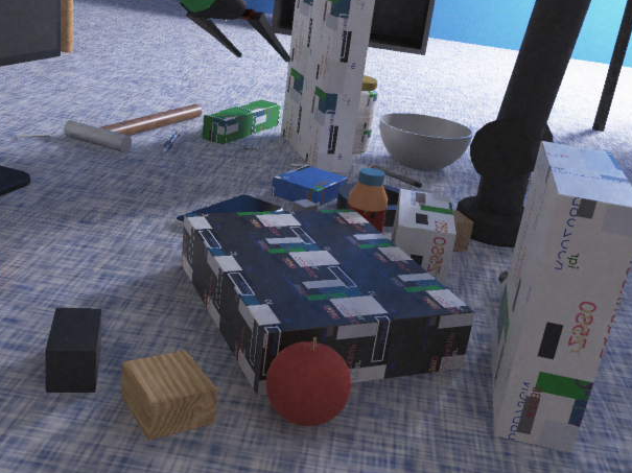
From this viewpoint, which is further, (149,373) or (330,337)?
(330,337)

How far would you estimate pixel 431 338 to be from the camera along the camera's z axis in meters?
0.670

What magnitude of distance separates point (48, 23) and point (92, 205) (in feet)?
0.987

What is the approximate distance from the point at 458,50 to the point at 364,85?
5.448 feet

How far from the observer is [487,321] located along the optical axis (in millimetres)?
797

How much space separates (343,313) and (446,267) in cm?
20.8

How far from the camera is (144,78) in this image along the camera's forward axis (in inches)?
65.87

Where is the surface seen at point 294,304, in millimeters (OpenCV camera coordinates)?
(-19, 58, 647)

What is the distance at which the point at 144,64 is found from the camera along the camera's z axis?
5.979 feet

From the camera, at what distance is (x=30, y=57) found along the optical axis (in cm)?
105.8

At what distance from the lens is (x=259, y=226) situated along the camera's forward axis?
80.1 cm

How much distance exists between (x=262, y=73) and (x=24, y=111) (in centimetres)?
72.4

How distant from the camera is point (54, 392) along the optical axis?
1.935 feet

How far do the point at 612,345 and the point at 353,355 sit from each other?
1.016ft

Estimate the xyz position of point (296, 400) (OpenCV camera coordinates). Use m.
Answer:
(-0.015, 0.121, 0.560)

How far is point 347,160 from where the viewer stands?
121.2 centimetres

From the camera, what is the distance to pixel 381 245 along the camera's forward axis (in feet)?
2.603

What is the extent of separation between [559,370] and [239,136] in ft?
2.807

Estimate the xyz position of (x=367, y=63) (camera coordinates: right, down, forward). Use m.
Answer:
(0.153, -0.517, 2.273)
